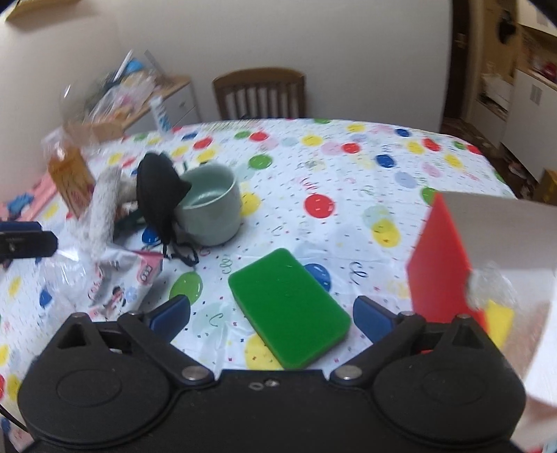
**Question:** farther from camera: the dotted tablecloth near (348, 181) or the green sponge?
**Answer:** For the dotted tablecloth versus the green sponge, the deeper object is the dotted tablecloth.

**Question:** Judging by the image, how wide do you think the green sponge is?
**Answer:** From the image, the width of the green sponge is estimated at 7.1cm.

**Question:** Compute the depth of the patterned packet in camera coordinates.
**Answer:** From the viewpoint of this photo, the patterned packet is 24.5cm away.

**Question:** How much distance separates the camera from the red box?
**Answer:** Along the camera's viewing axis, the red box is 17.9cm out.

